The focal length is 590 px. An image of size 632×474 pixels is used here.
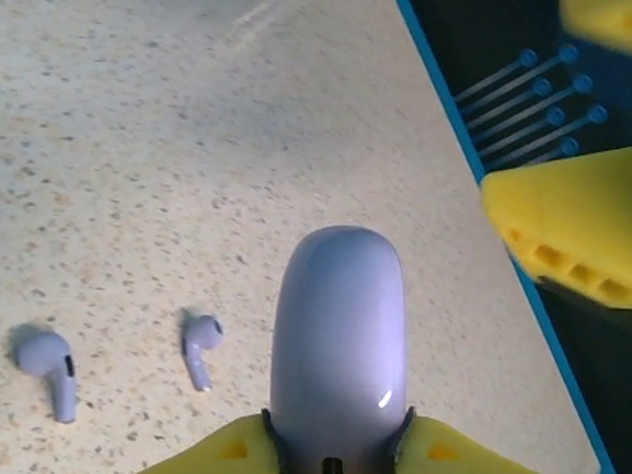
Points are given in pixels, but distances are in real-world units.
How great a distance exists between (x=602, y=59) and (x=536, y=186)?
0.504 metres

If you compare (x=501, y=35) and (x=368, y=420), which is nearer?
(x=368, y=420)

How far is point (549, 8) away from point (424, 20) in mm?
150

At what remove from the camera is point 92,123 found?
0.274 meters

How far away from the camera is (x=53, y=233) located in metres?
0.237

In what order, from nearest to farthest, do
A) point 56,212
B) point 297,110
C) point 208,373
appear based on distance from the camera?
1. point 56,212
2. point 208,373
3. point 297,110

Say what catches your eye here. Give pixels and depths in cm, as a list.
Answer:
- speckled worktop (29, 61): 26.0 cm
- purple charging case (337, 317): 8.1 cm

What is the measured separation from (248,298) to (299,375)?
0.747 ft

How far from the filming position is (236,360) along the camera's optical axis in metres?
0.282

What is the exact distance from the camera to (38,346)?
0.673 ft

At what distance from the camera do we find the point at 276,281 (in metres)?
0.327

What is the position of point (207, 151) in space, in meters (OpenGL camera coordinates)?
(-0.060, 0.047, -0.326)

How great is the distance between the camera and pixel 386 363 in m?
0.080

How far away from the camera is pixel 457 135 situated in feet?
2.223

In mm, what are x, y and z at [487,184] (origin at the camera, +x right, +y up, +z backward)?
(56, 17, -191)

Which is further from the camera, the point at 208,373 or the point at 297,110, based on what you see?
the point at 297,110

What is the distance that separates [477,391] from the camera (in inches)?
17.73

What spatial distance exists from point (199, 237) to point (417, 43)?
48.9cm
